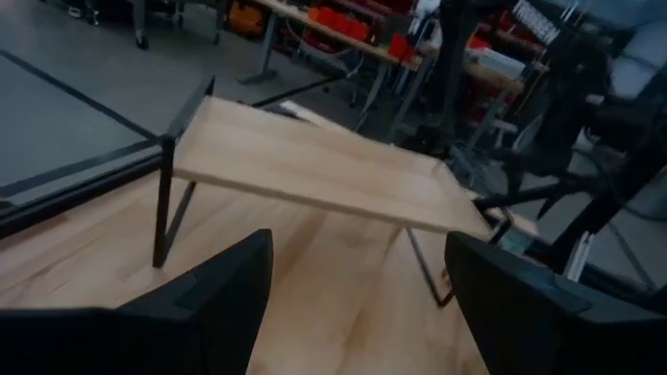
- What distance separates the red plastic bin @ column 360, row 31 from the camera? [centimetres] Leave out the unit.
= 323.4
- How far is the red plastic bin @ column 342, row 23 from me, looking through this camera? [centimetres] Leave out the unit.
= 323.4
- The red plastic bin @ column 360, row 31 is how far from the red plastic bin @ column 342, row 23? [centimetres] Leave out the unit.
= 18.9
